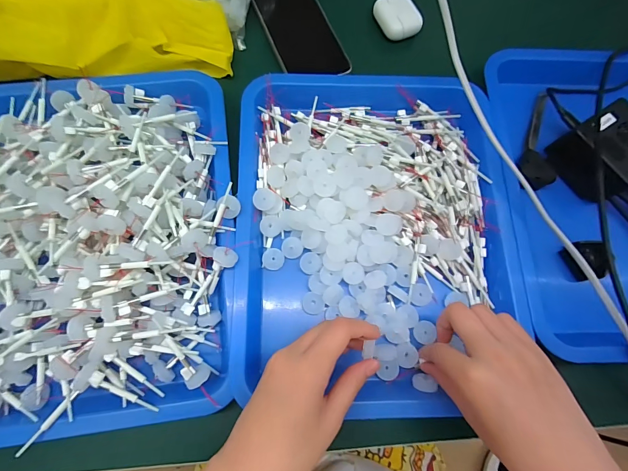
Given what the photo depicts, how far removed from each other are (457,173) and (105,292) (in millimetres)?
339

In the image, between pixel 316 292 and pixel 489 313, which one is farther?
pixel 316 292

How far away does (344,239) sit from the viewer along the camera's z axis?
12.02 inches

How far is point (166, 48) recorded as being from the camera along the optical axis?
366 mm

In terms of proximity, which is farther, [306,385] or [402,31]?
[402,31]

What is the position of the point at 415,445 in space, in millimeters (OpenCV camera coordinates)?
(140, 292, 470)

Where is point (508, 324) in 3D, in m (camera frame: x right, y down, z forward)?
(0.147, 0.068, 0.261)

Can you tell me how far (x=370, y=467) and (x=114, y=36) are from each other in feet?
1.957

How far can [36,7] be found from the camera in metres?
0.295

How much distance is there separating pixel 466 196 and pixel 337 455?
0.400 m

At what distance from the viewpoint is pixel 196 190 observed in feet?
0.988

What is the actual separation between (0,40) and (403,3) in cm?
41.6

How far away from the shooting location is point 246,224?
30.5 cm

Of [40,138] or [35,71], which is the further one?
[35,71]

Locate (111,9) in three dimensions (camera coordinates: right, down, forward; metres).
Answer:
(-0.203, -0.226, 0.325)

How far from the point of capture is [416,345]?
31.2 cm

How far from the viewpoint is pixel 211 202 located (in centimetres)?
30.4

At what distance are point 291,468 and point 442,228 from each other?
245mm

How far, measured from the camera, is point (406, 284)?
0.325m

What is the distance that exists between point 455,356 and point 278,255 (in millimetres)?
170

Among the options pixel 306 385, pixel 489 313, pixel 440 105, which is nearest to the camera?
pixel 306 385

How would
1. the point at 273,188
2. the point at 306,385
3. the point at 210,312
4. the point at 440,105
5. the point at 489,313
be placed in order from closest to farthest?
the point at 306,385 < the point at 489,313 < the point at 210,312 < the point at 273,188 < the point at 440,105

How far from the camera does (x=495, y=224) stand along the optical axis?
12.88 inches
